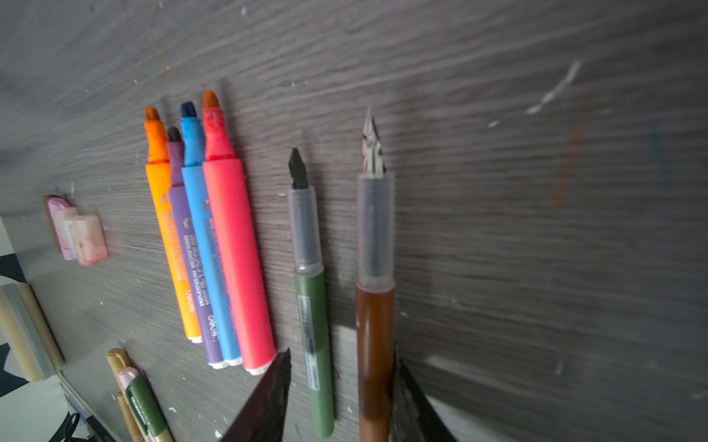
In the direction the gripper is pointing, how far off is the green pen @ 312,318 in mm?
10
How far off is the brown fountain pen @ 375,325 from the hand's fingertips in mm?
29
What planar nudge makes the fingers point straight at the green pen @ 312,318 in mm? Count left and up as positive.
(10, 12)
